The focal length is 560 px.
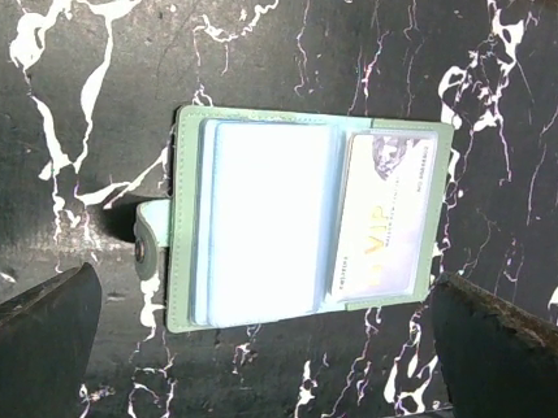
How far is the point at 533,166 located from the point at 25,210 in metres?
0.303

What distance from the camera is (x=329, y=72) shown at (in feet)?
0.897

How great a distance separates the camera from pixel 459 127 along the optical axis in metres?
0.325

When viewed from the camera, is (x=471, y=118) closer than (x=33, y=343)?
No

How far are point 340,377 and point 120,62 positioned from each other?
0.208 m

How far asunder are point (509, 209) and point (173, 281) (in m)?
0.226

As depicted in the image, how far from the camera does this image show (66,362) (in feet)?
0.411

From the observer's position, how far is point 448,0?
0.984 feet

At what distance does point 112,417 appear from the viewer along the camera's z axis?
25.7 cm

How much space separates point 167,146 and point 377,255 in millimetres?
130

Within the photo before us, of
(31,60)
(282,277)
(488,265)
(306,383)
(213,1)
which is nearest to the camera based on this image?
(31,60)

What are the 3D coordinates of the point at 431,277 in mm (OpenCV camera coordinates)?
(92, 41, 341)

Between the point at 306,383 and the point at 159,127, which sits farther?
the point at 306,383

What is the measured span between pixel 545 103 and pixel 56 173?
0.968 feet

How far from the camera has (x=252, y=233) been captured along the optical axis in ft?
0.863

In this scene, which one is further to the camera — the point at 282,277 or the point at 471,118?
the point at 471,118

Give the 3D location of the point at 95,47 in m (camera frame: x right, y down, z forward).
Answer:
(-0.071, -0.063, 0.218)

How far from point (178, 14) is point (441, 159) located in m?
0.164

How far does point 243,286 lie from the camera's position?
0.873 ft

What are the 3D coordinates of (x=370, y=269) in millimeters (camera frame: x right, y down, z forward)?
(49, 33, 304)

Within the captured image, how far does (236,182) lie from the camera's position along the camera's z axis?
0.254 m

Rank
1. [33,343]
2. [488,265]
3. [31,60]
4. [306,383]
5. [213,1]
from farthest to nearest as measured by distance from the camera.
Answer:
[488,265] > [306,383] > [213,1] > [31,60] > [33,343]

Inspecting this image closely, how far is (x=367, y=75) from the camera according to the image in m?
0.285
